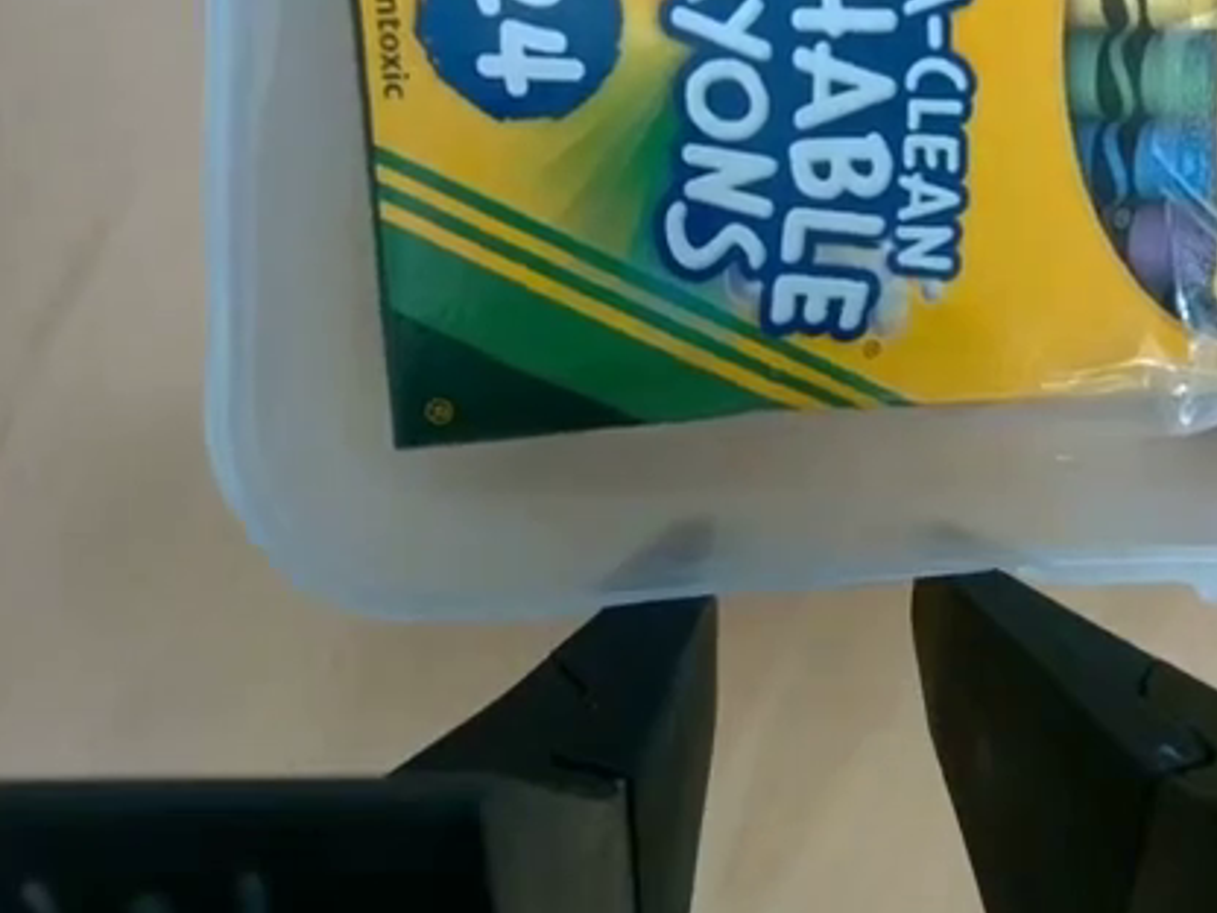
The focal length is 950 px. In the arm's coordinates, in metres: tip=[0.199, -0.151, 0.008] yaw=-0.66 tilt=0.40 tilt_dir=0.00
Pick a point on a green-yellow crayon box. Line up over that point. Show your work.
Green-yellow crayon box: at (835, 147)
Where the gripper would land: (773, 566)
Error right in the image ≈ -0.009 m (measured parallel to the ground, though from here the point appears right of the landing spot)
Error up in the image ≈ 0.045 m
Image right, in the arm's axes = (cos(yaw), sin(yaw)) = (cos(-0.66), sin(-0.66)) = (0.790, -0.613)
Image up, in the arm's axes = (-sin(yaw), cos(yaw)) = (0.613, 0.790)
Move = error right × image right + error up × image up = -0.009 × (0.790, -0.613) + 0.045 × (0.613, 0.790) = (0.020, 0.041) m
Goal = tip + move = (0.199, -0.151) + (0.020, 0.041) = (0.219, -0.110) m
Distance to move = √(0.020² + 0.041²) = 0.046 m
Lined up to begin with (within 0.02 m)? 0.046 ≥ 0.02, so no
